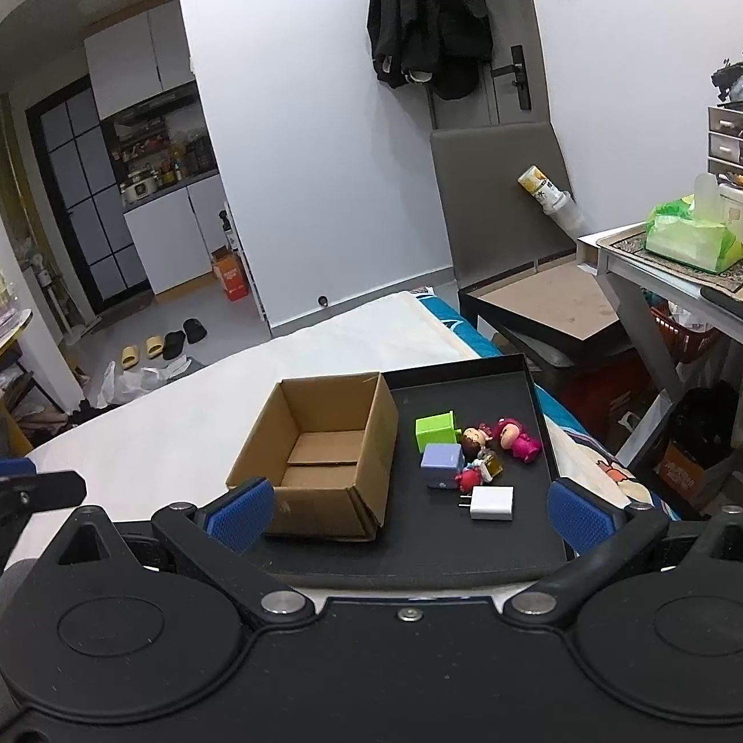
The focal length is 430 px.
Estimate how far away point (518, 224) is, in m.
1.044
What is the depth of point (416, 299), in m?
0.935
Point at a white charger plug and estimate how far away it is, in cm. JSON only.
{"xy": [491, 503], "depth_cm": 46.4}
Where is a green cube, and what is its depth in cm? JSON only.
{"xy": [435, 430], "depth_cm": 53.4}
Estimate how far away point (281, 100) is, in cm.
139.4
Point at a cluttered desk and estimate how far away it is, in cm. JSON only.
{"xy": [741, 286], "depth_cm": 33.7}
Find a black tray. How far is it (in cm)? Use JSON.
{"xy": [455, 549], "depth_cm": 44.7}
